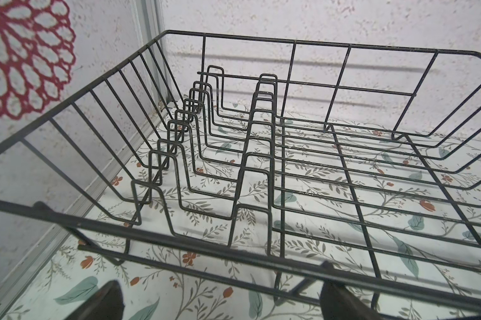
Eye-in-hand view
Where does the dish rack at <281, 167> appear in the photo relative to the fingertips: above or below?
Above
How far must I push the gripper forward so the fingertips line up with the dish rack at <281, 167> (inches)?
8 inches
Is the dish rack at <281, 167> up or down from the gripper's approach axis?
Down
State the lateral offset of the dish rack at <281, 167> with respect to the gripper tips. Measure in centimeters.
Right 8 centimeters
